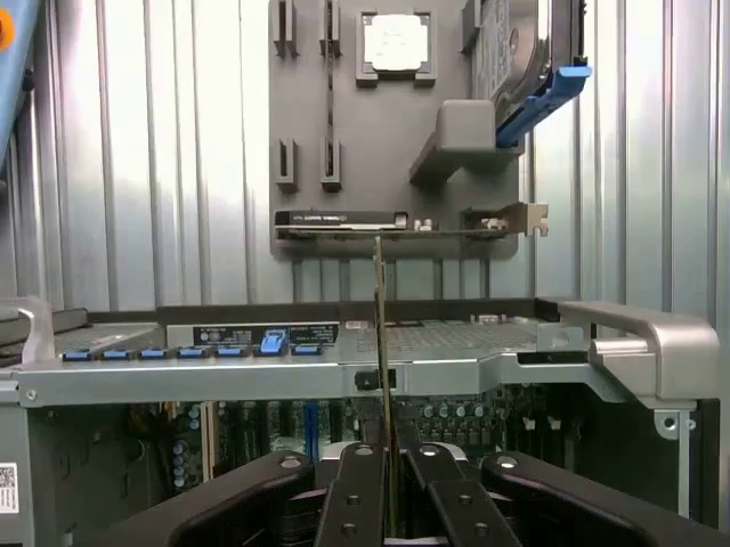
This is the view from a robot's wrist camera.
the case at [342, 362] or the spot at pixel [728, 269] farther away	The spot at pixel [728, 269]
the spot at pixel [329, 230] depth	30.0 cm
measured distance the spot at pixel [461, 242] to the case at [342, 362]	20.1 cm
